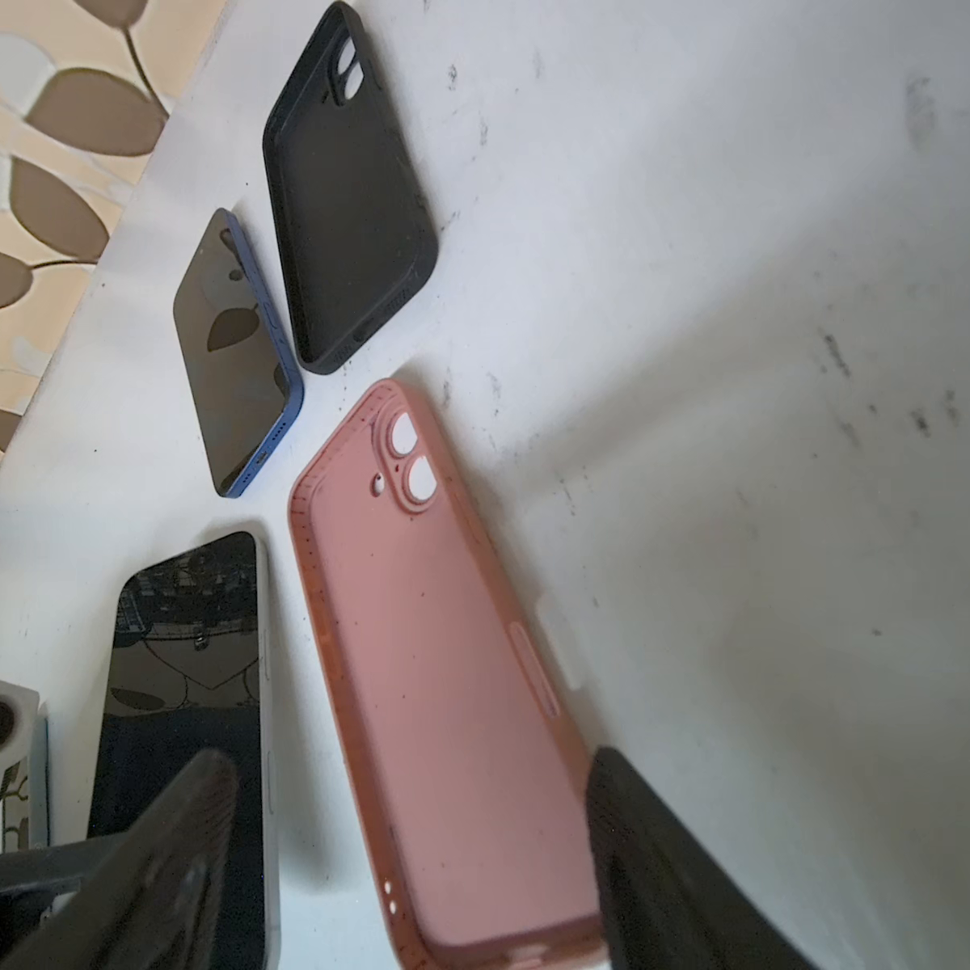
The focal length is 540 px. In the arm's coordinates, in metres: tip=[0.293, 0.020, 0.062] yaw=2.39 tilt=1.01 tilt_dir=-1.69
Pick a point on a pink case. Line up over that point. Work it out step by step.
Pink case: pixel (464, 749)
Where the gripper would land: (550, 741)
Gap right in the image ~ -0.026 m
Gap up in the image ~ -0.004 m
Image right, in the arm's axes = (cos(yaw), sin(yaw)) = (cos(2.39), sin(2.39)) = (-0.731, 0.683)
Image up, in the arm's axes = (-sin(yaw), cos(yaw)) = (-0.683, -0.731)
Move = gap right * image right + gap up * image up = -0.026 * (-0.731, 0.683) + (-0.004) * (-0.683, -0.731) = (0.022, -0.015) m
Target = tip + move = (0.293, 0.020) + (0.022, -0.015) = (0.315, 0.005) m
Distance to move = sqrt(0.022**2 + (-0.015)**2) = 0.027 m
Lined up before the move (within 0.02 m)? 0.027 >= 0.02, so no
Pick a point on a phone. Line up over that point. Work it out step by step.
Phone: pixel (243, 372)
Where the gripper would land: (550, 741)
Gap right in the image ~ -0.143 m
Gap up in the image ~ 0.139 m
Image right, in the arm's axes = (cos(yaw), sin(yaw)) = (cos(2.39), sin(2.39)) = (-0.731, 0.683)
Image up, in the arm's axes = (-sin(yaw), cos(yaw)) = (-0.683, -0.731)
Move = gap right * image right + gap up * image up = -0.143 * (-0.731, 0.683) + 0.139 * (-0.683, -0.731) = (0.010, -0.199) m
Target = tip + move = (0.293, 0.020) + (0.010, -0.199) = (0.303, -0.179) m
Distance to move = sqrt(0.010**2 + (-0.199)**2) = 0.199 m
Lined up before the move (within 0.02 m)? 0.199 >= 0.02, so no
